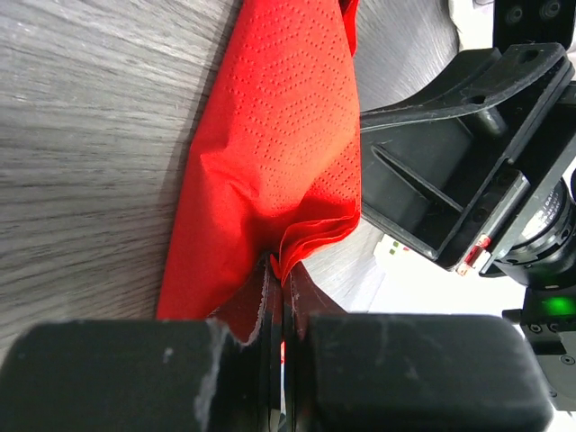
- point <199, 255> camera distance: 0.116 m
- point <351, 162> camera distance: 0.126 m
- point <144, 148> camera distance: 0.089 m
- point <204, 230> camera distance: 0.113 m
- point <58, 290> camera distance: 0.086 m
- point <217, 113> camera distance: 0.100 m
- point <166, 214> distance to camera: 0.106 m
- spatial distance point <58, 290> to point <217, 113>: 0.061 m
